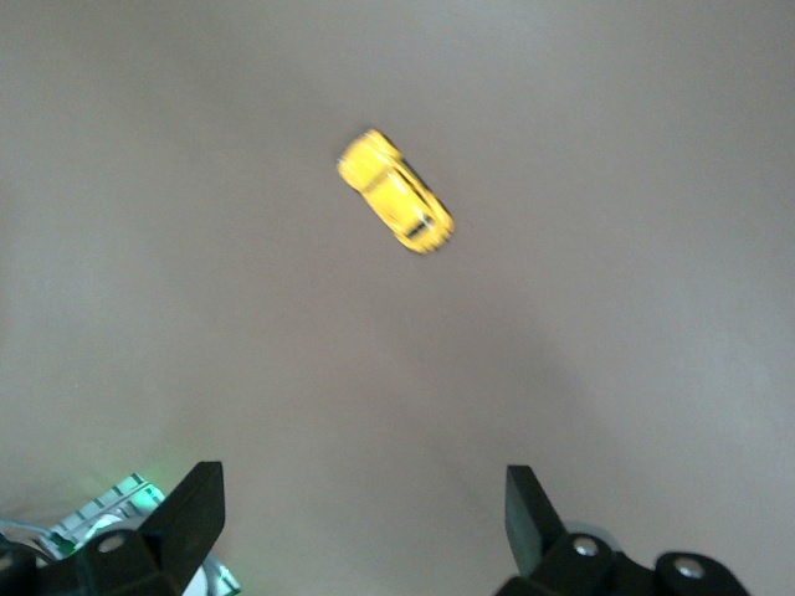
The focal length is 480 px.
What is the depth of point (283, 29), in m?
0.389
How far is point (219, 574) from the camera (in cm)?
58.1
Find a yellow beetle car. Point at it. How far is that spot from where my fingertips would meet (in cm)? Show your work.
Where the fingertips would meet: pixel (368, 474), depth ≈ 16.4 cm
Yellow beetle car: pixel (374, 168), depth ≈ 37.5 cm
Forward = object depth − fingertip depth = 37.5 − 16.4 = 21.1 cm
Right of the fingertips ≈ -1.0 cm
Down from the fingertips ≈ -16.3 cm
Distance = √(forward² + right² + down²) = √(21.1² + (-1.0)² + (-16.3)²) = 26.7 cm
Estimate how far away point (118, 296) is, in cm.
49.5
